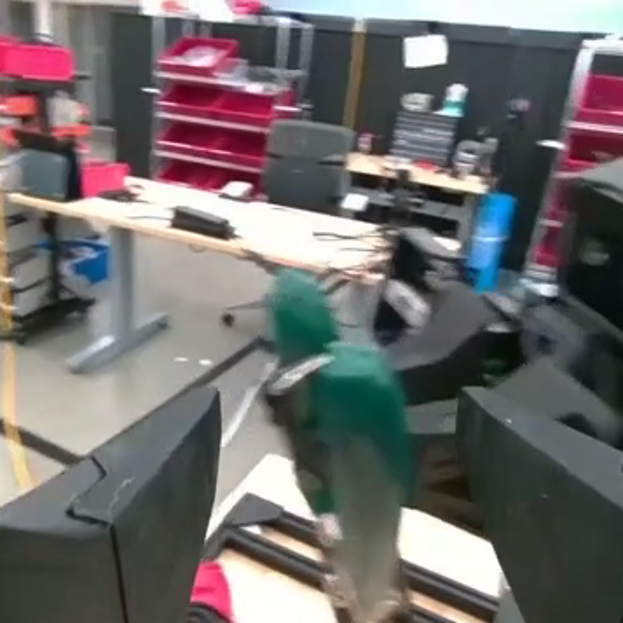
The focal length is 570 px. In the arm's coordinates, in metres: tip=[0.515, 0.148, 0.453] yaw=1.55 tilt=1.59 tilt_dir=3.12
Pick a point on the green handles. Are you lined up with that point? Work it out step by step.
Green handles: at (341, 419)
Where the gripper would land if lowered straight down: (344, 417)
Offset right in the image ≈ -0.001 m
Offset up in the image ≈ -0.001 m
Image right, in the arm's axes = (cos(yaw), sin(yaw)) = (cos(1.55), sin(1.55)) = (0.021, 1.000)
Image up, in the arm's axes = (-sin(yaw), cos(yaw)) = (-1.000, 0.021)
Move = offset right × image right + offset up × image up = -0.001 × (0.021, 1.000) + (-0.001) × (-1.000, 0.021) = (0.001, -0.001) m
Goal = tip + move = (0.515, 0.148) + (0.001, -0.001) = (0.516, 0.147) m
Distance to move = √(0.001² + (-0.001)²) = 0.001 m
Lined up (within 0.02 m)? 0.001 < 0.02, so yes
